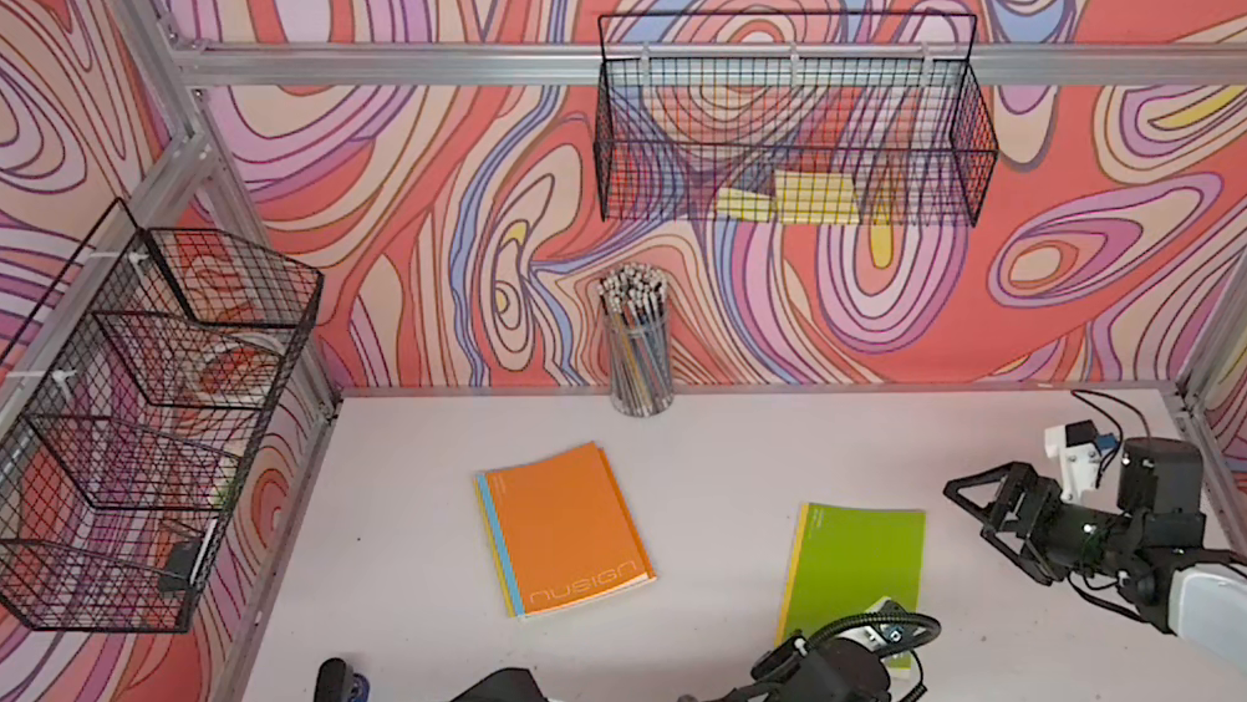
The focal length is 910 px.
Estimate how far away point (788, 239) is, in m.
1.099
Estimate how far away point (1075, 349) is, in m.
1.234
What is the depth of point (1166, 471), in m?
0.731
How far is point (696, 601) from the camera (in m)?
0.997
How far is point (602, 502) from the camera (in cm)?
107.5
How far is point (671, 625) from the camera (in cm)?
99.2
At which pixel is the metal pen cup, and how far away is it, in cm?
(640, 322), 109.0 cm
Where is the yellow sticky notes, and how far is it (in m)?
(819, 201), 0.841 m
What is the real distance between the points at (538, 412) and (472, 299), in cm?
16.9
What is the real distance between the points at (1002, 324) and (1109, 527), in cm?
45.4
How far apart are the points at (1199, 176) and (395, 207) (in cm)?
91.5
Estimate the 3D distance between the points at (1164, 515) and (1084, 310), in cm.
50.6
